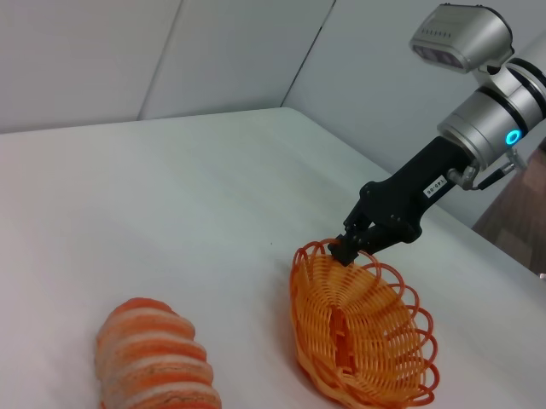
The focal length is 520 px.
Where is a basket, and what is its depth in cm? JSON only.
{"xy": [359, 340], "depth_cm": 42.0}
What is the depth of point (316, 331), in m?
0.404
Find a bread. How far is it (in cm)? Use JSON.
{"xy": [153, 359], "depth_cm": 28.8}
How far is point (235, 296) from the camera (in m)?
0.421
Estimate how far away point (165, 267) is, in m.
0.413
